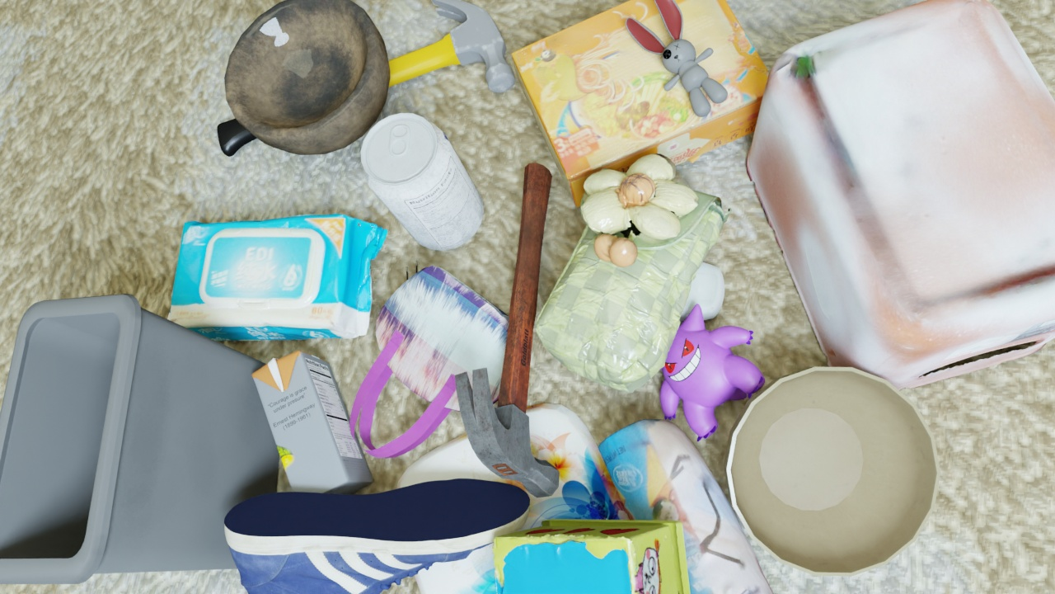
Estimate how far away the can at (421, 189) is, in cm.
68.0
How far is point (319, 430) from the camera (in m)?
0.641
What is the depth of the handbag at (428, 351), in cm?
67.1
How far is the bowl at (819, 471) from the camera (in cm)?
57.0
